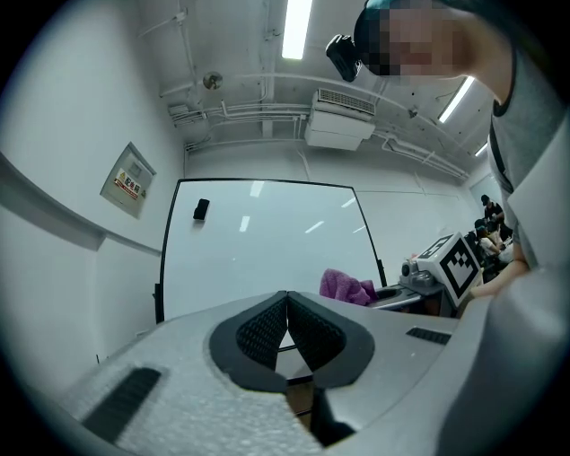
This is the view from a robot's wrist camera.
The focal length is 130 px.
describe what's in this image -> A fisheye view from a gripper shows its dark jaws in front of a whiteboard, with a purple cloth, a cube with black-and-white markers, and a person leaning in on the right.
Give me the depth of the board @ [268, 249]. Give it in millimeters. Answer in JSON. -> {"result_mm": 640}
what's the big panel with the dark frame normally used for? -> Writing and drawing with markers
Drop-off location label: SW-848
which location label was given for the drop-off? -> The drop-off label is SW-848.
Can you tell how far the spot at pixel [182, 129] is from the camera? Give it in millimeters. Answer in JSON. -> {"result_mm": 1355}
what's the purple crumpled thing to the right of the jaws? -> It looks like a piece of purple cloth, maybe a towel.
